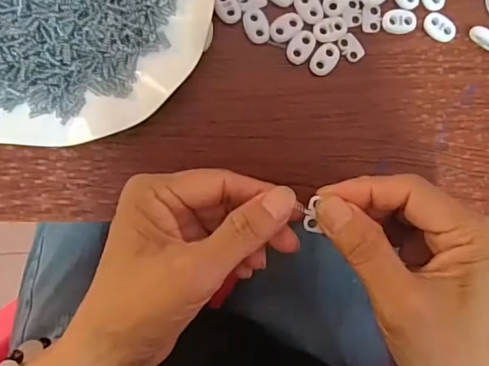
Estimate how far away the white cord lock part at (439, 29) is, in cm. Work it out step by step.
Edge pixels: (423, 28), (456, 28)
Real span ≈ 2.2 cm
Apparent span = 456 − 423 = 33 px
Focal length ≈ 470 px
Distance from the camera = focal length × real span ÷ apparent span = 470 × 2.2 ÷ 33 = 31.3 cm
